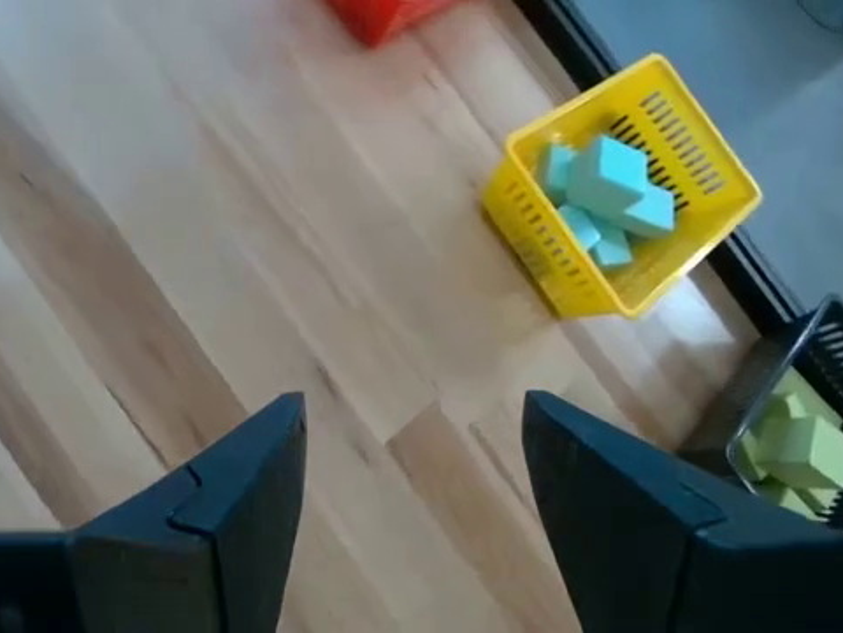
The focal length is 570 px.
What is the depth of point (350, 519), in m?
0.270
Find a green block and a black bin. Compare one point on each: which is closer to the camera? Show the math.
Green block: pixel (806, 456), depth: about 29.8 cm
Black bin: pixel (822, 345), depth: about 36.9 cm
Comparison: 29.8 < 36.9
Closer: green block
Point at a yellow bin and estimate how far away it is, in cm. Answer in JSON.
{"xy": [640, 108], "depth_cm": 37.2}
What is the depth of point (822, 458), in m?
0.299
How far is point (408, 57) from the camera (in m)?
0.364
